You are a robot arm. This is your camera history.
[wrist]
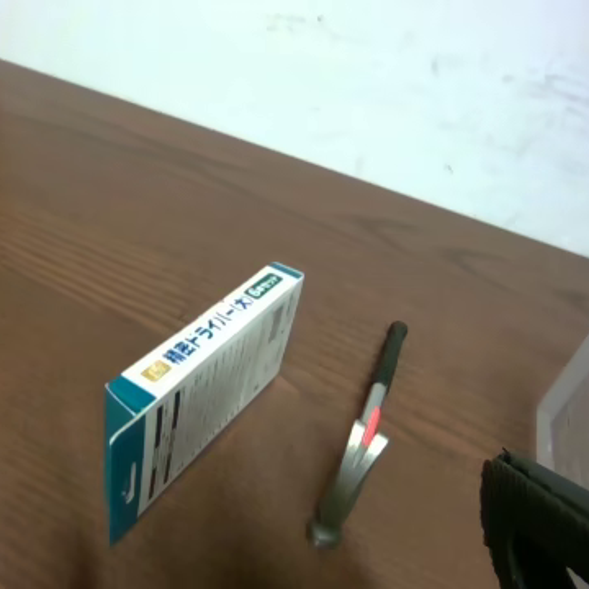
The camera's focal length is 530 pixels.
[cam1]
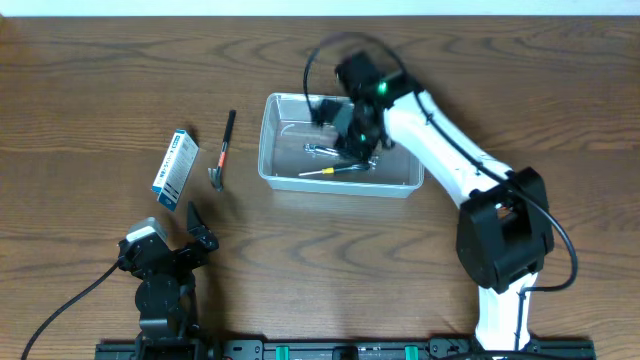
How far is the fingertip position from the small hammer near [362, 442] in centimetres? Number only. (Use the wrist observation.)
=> 18.7
